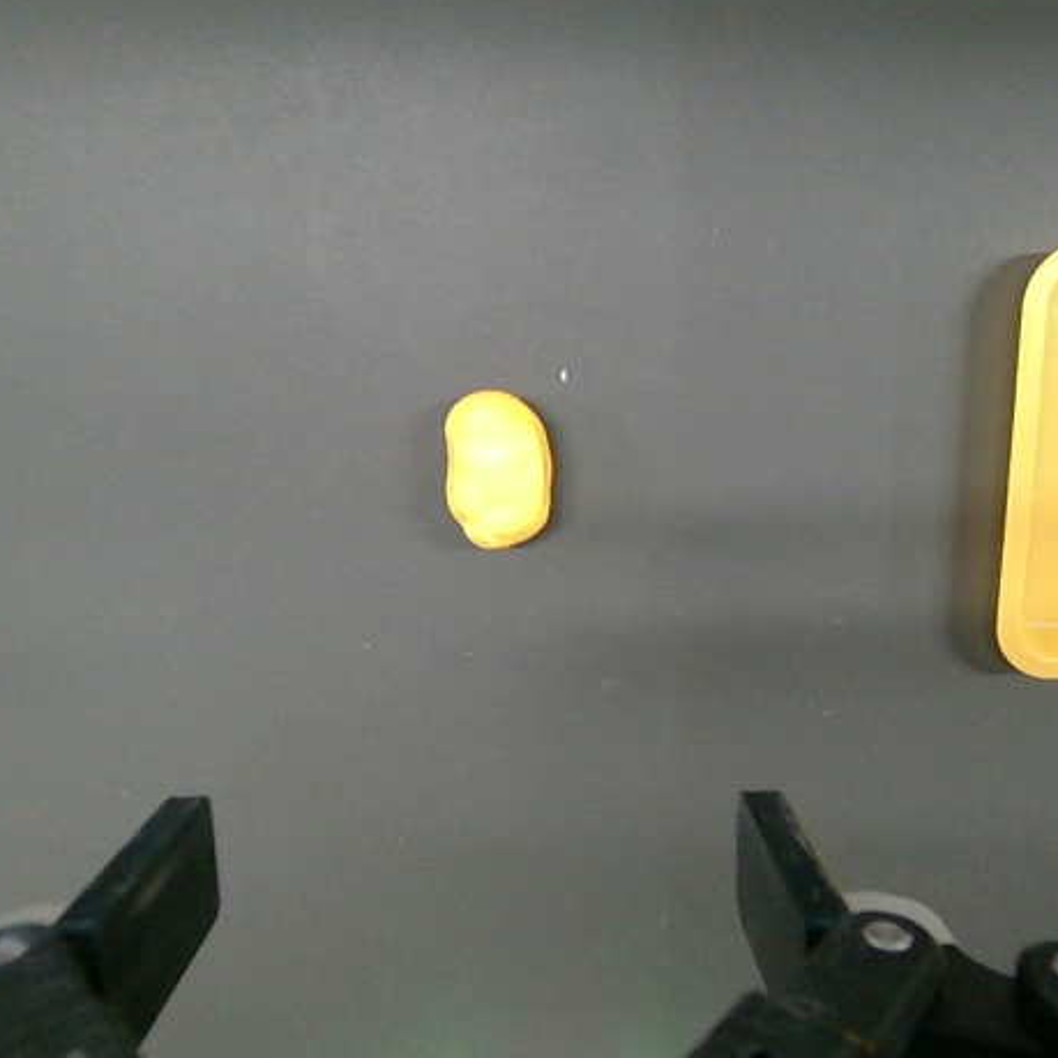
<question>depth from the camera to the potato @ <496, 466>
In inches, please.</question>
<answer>20.2 inches</answer>
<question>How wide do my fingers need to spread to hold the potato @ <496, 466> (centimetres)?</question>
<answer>6.3 centimetres</answer>
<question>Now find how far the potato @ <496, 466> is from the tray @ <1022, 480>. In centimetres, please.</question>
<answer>31.0 centimetres</answer>
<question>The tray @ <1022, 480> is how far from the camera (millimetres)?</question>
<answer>525 millimetres</answer>
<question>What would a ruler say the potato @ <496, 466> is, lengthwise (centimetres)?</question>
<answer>9.5 centimetres</answer>
